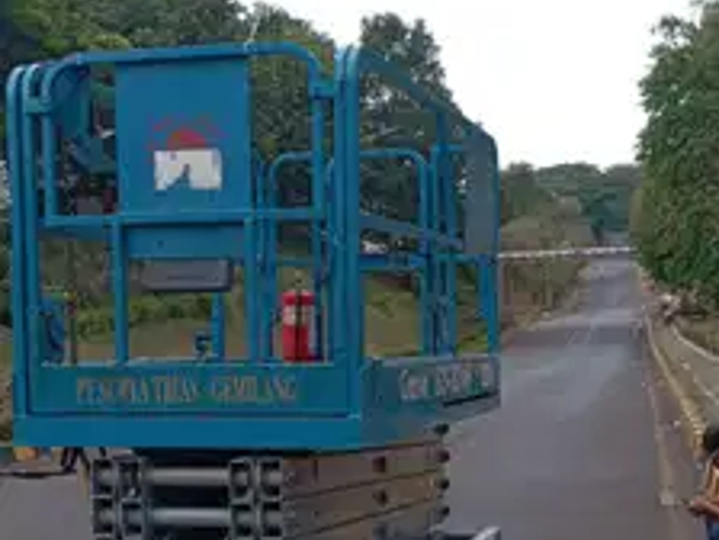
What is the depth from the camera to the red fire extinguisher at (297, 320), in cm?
500.0
